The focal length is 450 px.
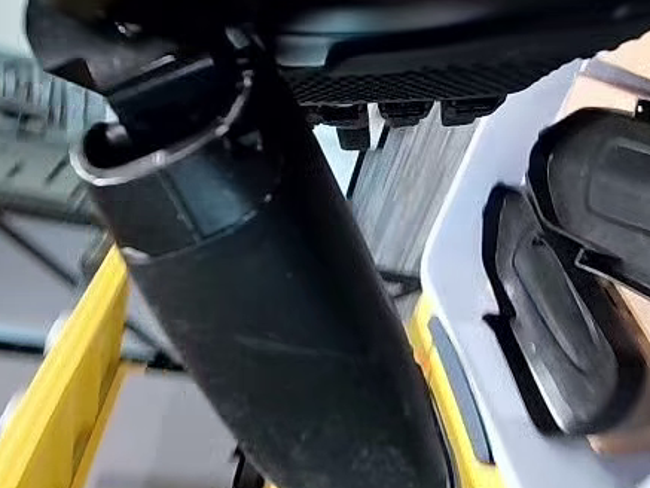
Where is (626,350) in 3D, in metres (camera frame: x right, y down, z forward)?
(0.253, 0.089, 0.367)

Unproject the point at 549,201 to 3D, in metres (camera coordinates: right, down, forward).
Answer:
(0.234, -0.044, 0.452)

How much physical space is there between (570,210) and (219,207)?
449mm

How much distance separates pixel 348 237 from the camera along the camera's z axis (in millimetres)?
69

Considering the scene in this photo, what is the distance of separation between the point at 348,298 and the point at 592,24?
48 millimetres

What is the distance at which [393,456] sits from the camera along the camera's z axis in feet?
0.262

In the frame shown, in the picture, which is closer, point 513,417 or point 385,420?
point 385,420

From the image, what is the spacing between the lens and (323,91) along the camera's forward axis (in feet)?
0.239

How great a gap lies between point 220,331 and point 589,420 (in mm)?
434

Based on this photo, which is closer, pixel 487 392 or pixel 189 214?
pixel 189 214

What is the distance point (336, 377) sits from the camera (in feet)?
0.225

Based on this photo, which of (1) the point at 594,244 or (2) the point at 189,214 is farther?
(1) the point at 594,244

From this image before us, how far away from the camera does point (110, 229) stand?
2.37 inches

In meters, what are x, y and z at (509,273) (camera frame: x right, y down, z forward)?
(0.218, 0.034, 0.519)

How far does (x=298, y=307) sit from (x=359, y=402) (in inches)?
0.78

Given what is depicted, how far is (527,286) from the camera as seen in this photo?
47.9 centimetres

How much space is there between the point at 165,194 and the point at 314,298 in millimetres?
24

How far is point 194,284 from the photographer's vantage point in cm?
6.2

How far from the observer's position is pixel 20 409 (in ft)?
2.216

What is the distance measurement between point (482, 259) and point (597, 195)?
0.625 ft

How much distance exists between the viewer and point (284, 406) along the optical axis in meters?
0.070
